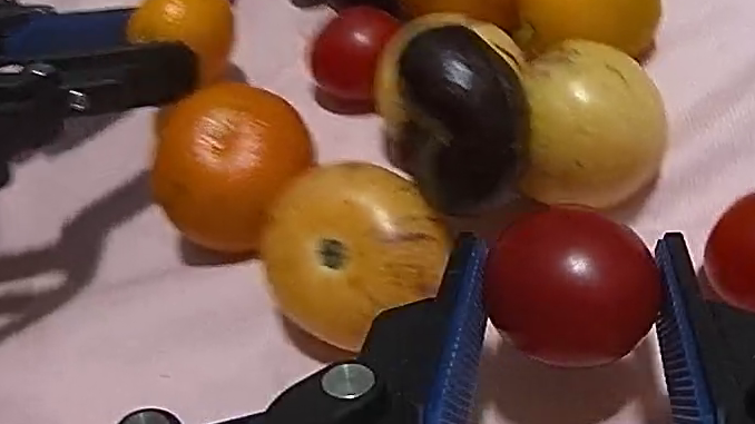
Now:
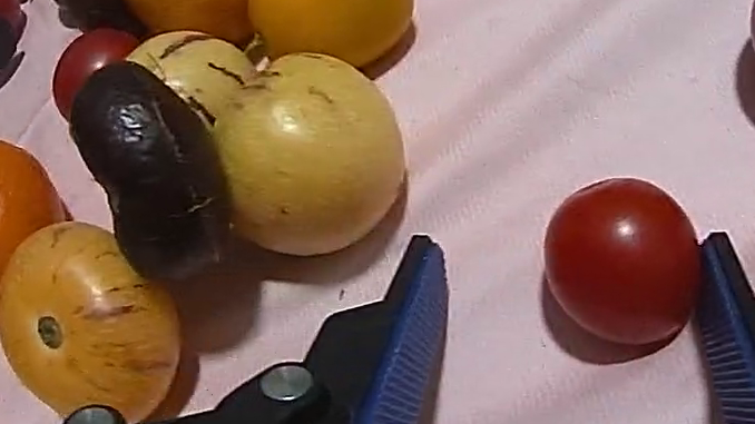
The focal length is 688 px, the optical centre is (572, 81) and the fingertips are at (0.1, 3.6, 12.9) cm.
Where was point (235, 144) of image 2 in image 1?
[542, 103]
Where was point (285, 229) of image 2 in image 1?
[568, 183]
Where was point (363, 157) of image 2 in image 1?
[647, 127]
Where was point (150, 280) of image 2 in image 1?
[440, 215]
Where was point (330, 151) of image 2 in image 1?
[623, 118]
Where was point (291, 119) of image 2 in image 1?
[592, 88]
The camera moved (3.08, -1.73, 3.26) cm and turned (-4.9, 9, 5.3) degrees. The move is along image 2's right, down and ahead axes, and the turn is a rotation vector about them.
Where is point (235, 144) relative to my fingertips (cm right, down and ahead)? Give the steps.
Same point in image 1: (542, 103)
Lens distortion: too large to triangulate
Estimated depth ≈ 11.5 cm
Right of the camera ≈ -6.2 cm
Down from the camera ≈ 1.2 cm
Offset = (right, down, depth) - fingertips = (-6.2, 1.2, 11.5) - (0.1, 3.6, 12.9) = (-6.3, -2.4, -1.4) cm
Between the fingers? no
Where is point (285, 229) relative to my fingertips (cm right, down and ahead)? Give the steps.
Same point in image 1: (568, 183)
Lens distortion: too large to triangulate
Estimated depth ≈ 11.9 cm
Right of the camera ≈ -5.4 cm
Down from the camera ≈ 2.8 cm
Offset = (right, down, depth) - fingertips = (-5.4, 2.8, 11.9) - (0.1, 3.6, 12.9) = (-5.5, -0.8, -1.0) cm
Between the fingers? no
